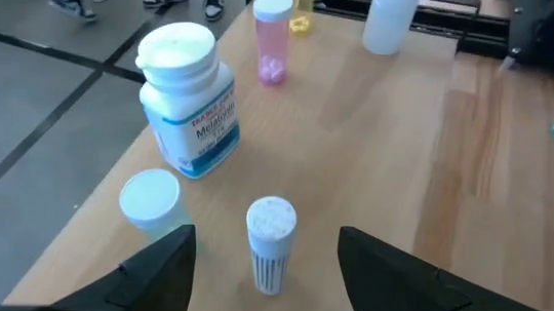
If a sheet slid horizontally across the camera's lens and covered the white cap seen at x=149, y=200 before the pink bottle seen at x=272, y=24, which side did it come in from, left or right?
Left.

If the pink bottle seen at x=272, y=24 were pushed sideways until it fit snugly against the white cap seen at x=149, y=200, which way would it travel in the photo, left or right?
Left.

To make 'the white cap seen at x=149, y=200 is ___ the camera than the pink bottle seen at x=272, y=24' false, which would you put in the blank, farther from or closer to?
Farther from.

